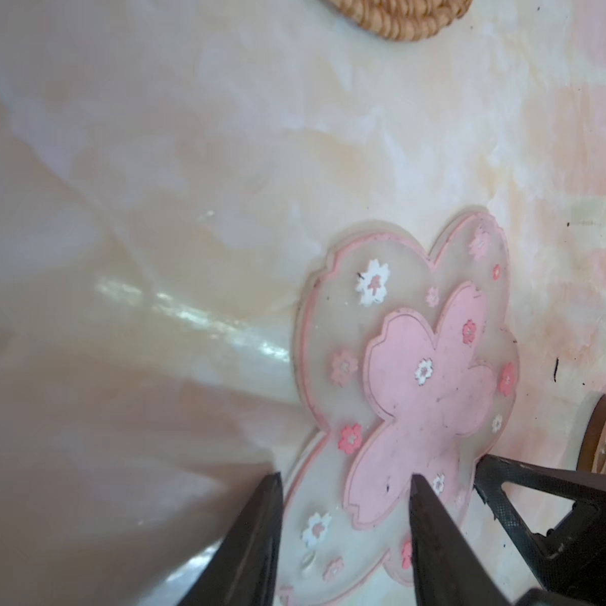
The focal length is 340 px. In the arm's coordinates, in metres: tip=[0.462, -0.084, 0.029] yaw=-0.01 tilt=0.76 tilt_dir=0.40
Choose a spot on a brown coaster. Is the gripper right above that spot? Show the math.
Brown coaster: pixel (603, 434)
Spot straight below the gripper: (320, 465)
Offset right in the picture ≈ 0.318 m
Offset up in the picture ≈ -0.114 m, after correcting for the viewing angle (in raw pixels, the point is above the landing spot)
Picture right, in the arm's axes = (cos(yaw), sin(yaw)) = (cos(-0.01), sin(-0.01)) = (1.000, -0.010)
Picture up, in the arm's axes = (-sin(yaw), cos(yaw)) = (0.010, 1.000)
Move = offset right * picture right + offset up * picture up = 0.318 * (1.000, -0.010) + (-0.114) * (0.010, 1.000) = (0.317, -0.117) m
New position = tip + move = (0.462, -0.084) + (0.317, -0.117) = (0.779, -0.201) m
Length of the move = sqrt(0.317^2 + (-0.117)^2) = 0.338 m
Lined up (within 0.02 m)? 0.338 >= 0.02, so no
